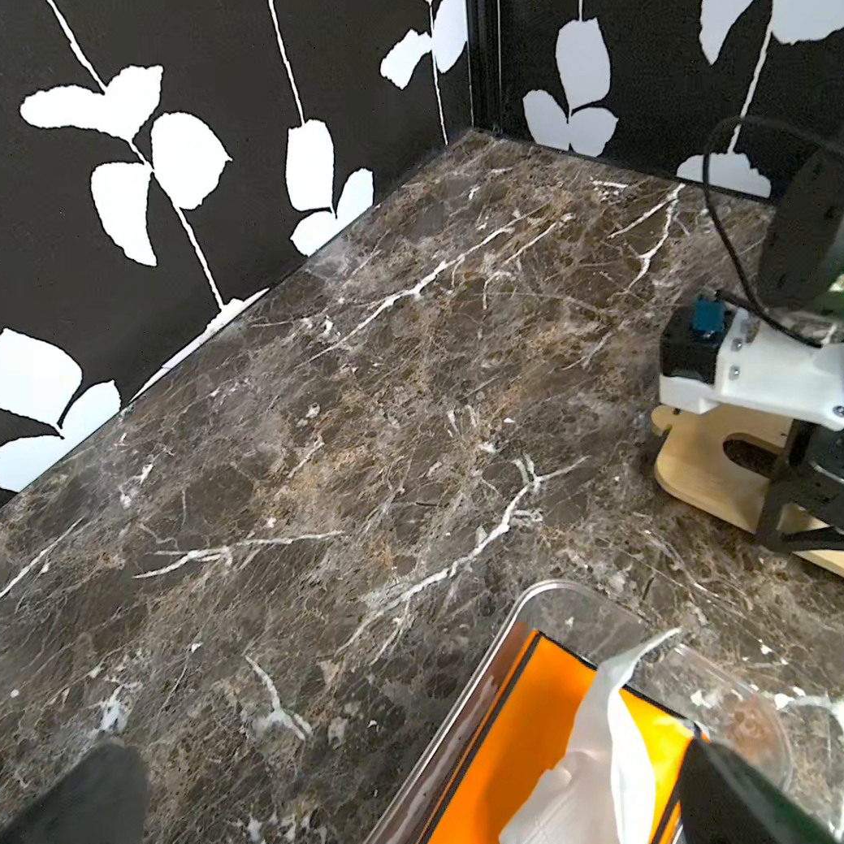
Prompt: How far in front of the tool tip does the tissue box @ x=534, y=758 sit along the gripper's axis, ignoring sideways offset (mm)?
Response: About 96 mm, forward only.

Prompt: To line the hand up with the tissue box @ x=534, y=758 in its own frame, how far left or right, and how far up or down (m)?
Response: To center the tissue box @ x=534, y=758 on the tool axis, the gripper moves 0.055 m to the right and 0.130 m down.

